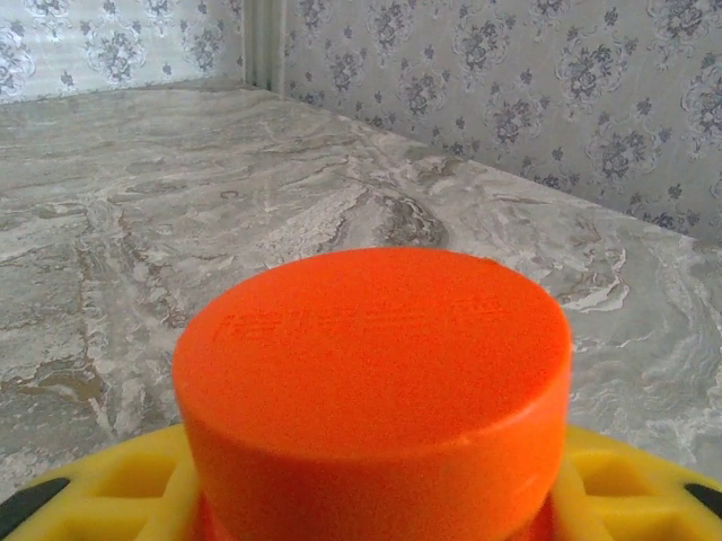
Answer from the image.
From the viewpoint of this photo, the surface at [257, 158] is 38 centimeters away.
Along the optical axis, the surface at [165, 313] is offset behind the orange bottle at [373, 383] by 16 centimeters.
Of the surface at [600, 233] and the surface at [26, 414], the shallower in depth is the surface at [26, 414].
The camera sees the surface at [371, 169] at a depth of 40 centimeters.
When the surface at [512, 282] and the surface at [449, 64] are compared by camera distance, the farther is the surface at [449, 64].
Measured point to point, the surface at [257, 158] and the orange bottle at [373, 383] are 36 centimeters apart.
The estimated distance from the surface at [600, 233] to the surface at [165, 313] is 32 centimeters.
